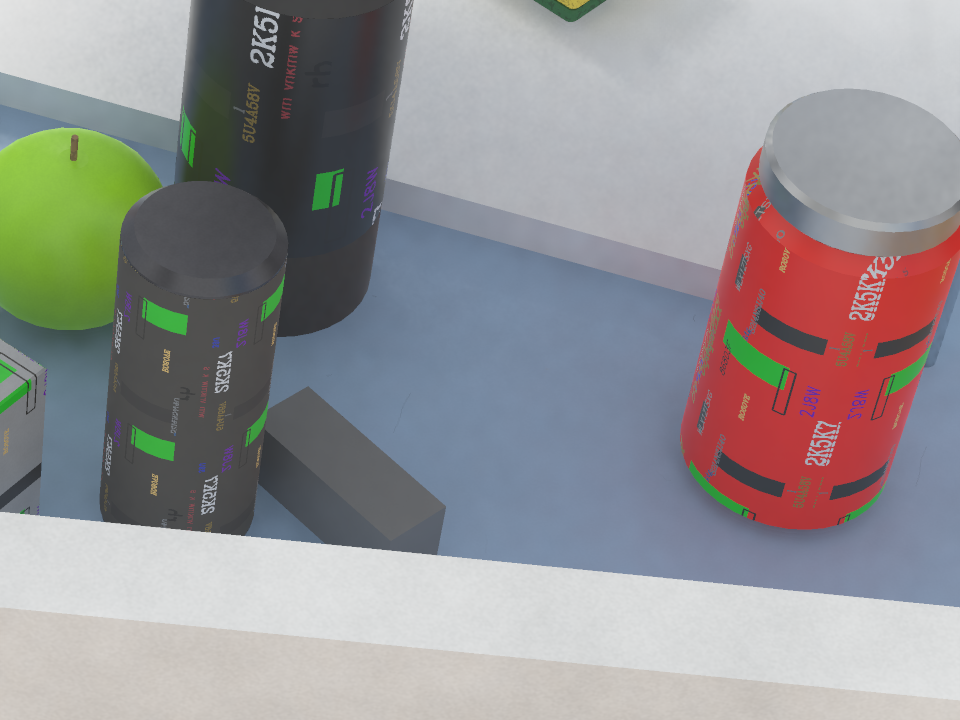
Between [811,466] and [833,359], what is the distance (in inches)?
2.06

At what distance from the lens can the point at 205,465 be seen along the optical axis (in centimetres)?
106.6

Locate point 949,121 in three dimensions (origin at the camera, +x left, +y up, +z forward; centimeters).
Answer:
(-18.8, 9.5, 130.1)

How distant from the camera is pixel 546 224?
48.32 inches

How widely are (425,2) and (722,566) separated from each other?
0.296 m

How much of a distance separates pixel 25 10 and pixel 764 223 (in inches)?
13.78

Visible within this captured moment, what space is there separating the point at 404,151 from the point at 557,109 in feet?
0.225

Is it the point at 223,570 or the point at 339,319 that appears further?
the point at 339,319

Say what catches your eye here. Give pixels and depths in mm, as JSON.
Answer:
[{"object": "jar", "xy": [824, 308], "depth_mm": 1072}]

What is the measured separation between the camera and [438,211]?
4.057 ft

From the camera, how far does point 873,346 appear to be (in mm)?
1084

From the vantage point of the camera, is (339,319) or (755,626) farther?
(339,319)

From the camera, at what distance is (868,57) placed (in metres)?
1.323

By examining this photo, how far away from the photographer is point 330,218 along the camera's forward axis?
1.151 meters

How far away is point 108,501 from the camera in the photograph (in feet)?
3.600

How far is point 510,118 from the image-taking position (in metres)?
1.266

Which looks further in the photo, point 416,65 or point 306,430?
point 416,65

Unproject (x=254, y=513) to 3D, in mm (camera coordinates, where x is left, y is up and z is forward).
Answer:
(78, -53, 1125)
